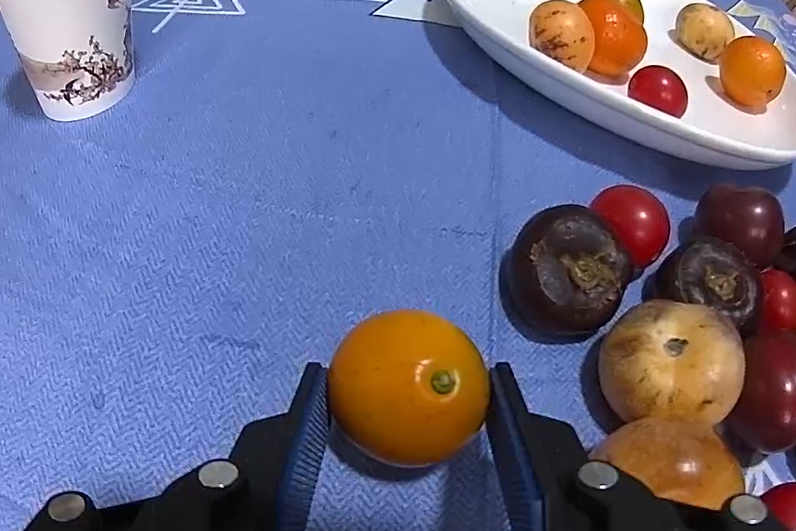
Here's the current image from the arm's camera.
Question: To help a person at the camera spot the paper cup @ <68, 16>, should I tell them it's left or right of the small orange kumquat @ <408, 387>?
[A] left
[B] right
Answer: [A]

Question: Shifting the paper cup @ <68, 16> which way, left or right in the camera view, would widen the horizontal gap between it and the small orange kumquat @ <408, 387>?
[A] left
[B] right
Answer: [A]

Question: Rotate this image 180 degrees: would the small orange kumquat @ <408, 387> then appear lower than the paper cup @ <68, 16>?
[A] yes
[B] no
Answer: [B]

